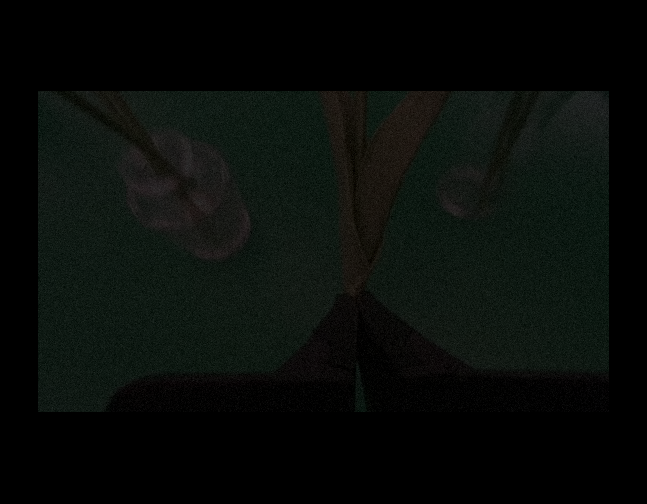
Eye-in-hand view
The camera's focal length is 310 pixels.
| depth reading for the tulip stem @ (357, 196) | 113 mm |
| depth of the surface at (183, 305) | 261 mm |
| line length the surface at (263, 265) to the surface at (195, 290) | 62 mm |
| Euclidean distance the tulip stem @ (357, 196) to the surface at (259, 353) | 174 mm |
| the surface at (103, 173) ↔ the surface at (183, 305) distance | 175 mm |
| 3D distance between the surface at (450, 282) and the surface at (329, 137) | 181 mm |
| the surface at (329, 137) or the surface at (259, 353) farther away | the surface at (329, 137) |
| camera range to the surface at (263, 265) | 267 mm |
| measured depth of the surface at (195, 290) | 265 mm |
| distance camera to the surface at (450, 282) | 246 mm |
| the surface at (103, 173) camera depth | 318 mm |
